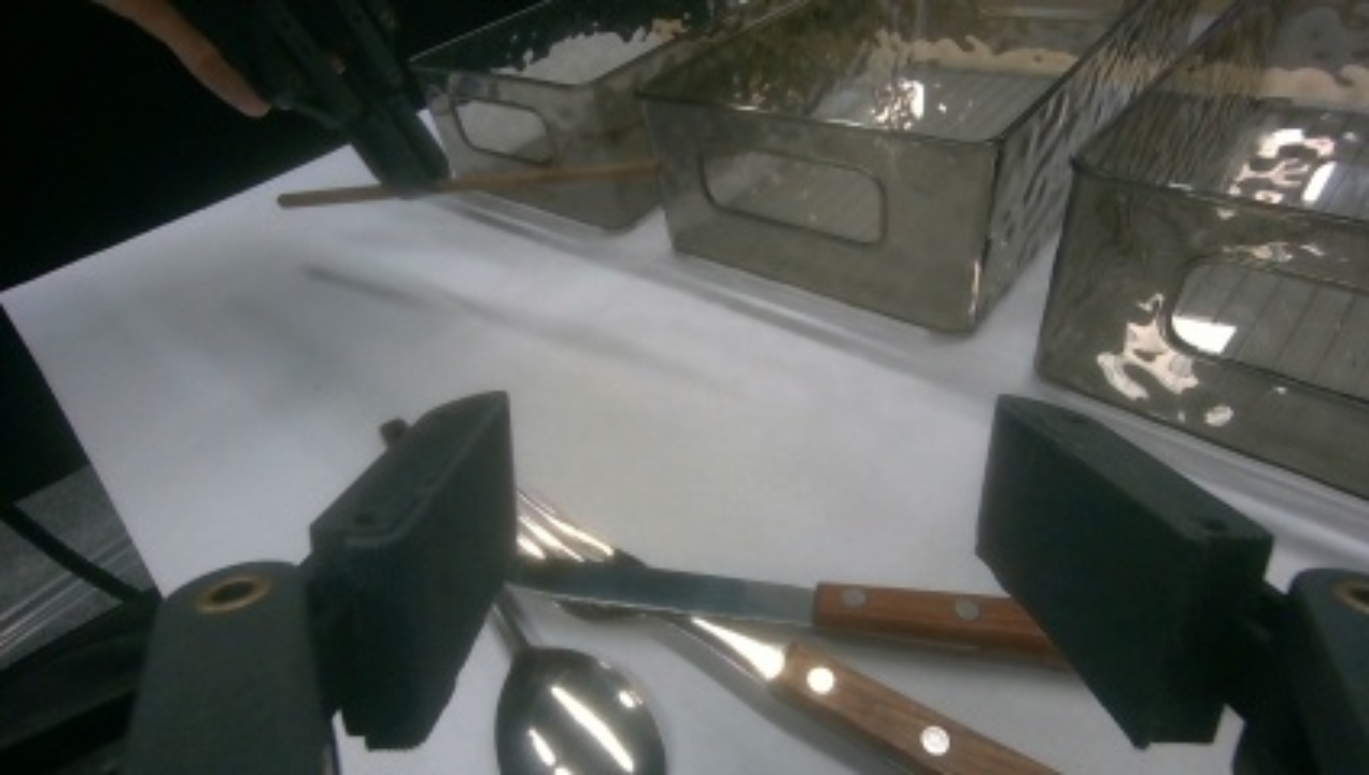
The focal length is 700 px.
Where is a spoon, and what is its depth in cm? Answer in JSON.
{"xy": [573, 718], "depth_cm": 17.8}
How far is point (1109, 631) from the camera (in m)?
0.075
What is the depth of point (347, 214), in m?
0.435
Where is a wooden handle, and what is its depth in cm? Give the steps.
Location: (983, 621)
Endpoints: (937, 645), (944, 594)
Apparent size = sqrt((944 - 937)**2 + (645 - 594)**2) = 51 px
True size ~ 1.2 cm
Depth = focal length * true size / apparent size = 700 * 1.2 / 51 = 16.5 cm
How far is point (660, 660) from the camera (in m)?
0.188
